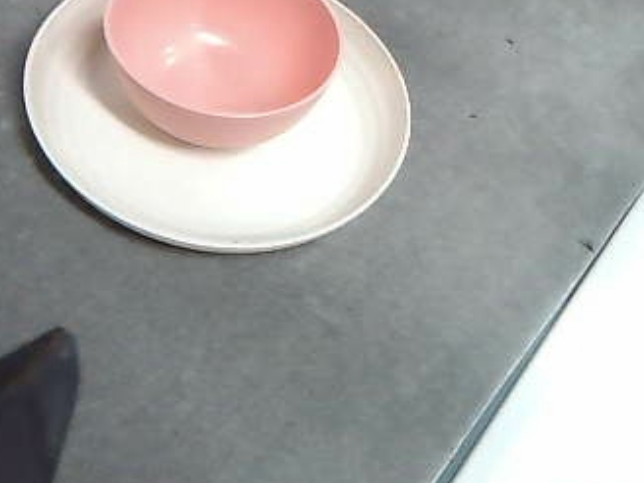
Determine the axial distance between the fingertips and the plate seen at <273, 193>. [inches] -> 12.5 in
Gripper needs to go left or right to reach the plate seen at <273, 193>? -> left
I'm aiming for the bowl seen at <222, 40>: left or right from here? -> left
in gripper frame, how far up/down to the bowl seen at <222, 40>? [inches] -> 2.3 in down
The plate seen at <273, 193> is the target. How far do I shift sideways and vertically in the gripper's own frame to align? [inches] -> 2.8 in to the left; 4.7 in down
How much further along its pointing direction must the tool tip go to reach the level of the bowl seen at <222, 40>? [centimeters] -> 39.4 cm
